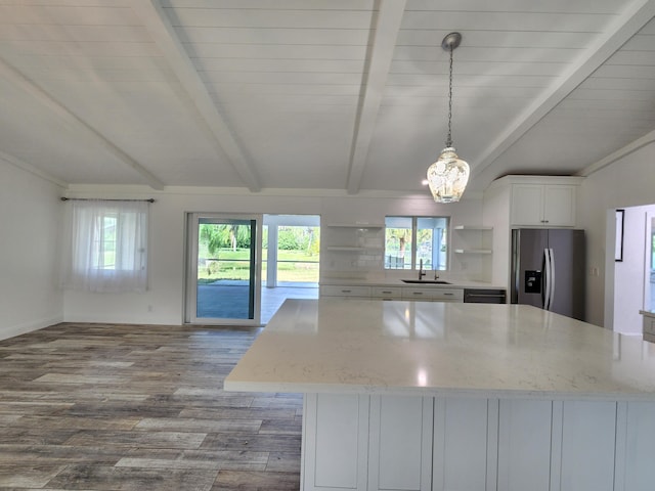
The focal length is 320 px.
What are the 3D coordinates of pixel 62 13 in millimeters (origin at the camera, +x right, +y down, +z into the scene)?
(-1732, -1518, 2117)

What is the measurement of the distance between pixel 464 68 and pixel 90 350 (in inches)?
190

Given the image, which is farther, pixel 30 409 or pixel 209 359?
pixel 209 359

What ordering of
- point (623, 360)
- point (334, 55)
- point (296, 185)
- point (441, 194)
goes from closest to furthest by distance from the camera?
point (623, 360) < point (441, 194) < point (334, 55) < point (296, 185)

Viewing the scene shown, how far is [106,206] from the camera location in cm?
491

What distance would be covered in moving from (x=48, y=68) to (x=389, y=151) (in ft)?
10.5

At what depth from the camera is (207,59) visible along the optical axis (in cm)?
246

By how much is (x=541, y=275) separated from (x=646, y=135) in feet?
5.72

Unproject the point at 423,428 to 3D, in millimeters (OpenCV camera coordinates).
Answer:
(407, 776, 1374)

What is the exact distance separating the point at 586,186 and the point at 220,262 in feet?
17.0

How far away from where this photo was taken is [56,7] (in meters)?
2.08

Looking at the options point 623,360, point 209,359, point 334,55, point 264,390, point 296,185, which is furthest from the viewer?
point 296,185

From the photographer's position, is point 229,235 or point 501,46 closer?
point 501,46

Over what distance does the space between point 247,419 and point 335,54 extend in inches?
110

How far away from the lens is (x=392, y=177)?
4480mm

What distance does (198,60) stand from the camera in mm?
2465

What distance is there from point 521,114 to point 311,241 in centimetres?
740

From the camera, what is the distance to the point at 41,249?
468 cm

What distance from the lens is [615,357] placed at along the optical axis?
4.48ft

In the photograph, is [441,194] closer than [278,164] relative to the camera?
Yes

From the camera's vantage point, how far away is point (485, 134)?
11.2 feet

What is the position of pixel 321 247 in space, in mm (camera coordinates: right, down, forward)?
(-86, 24, 4965)

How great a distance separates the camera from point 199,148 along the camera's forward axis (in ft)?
12.5
